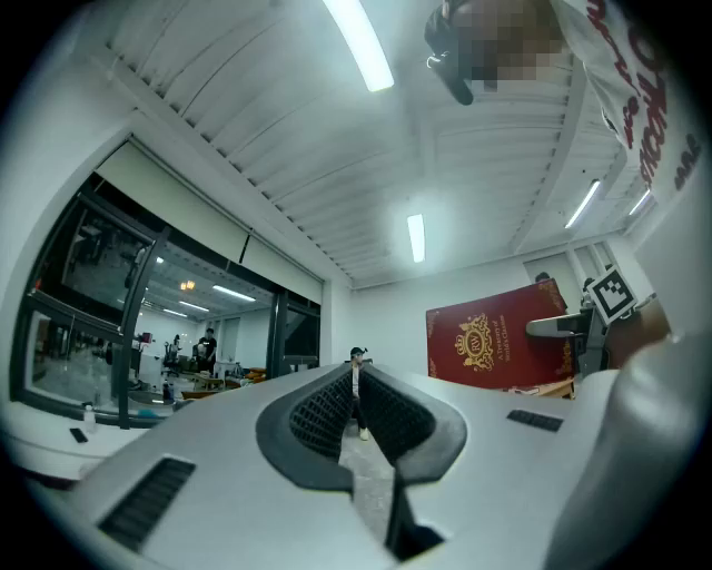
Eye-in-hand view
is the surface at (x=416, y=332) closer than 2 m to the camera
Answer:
no
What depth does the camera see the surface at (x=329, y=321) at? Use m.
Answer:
3.06 m
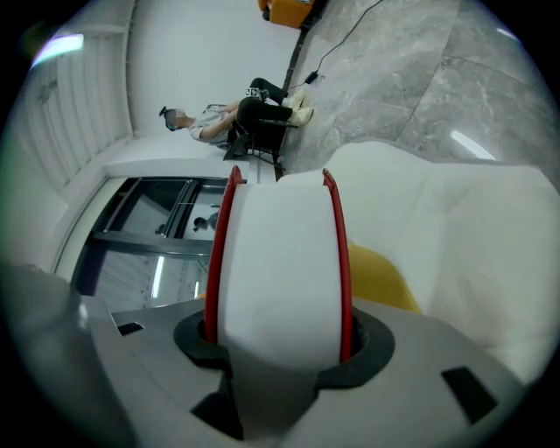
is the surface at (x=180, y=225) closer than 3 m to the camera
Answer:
yes
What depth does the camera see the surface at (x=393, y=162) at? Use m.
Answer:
0.14 m
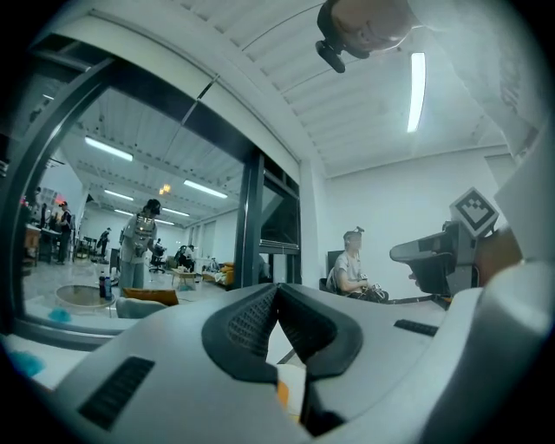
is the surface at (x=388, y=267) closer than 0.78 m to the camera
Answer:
no
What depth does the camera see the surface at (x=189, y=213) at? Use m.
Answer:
4.95 m
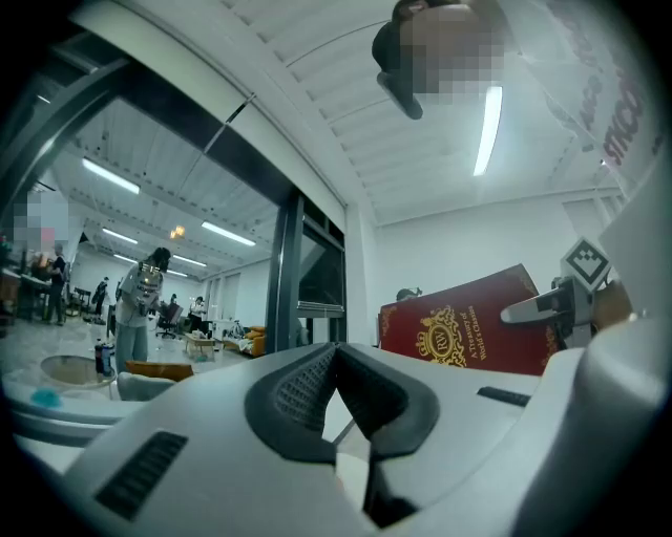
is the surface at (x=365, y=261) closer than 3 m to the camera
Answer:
yes
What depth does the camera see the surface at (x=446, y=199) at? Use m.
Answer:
2.44 m
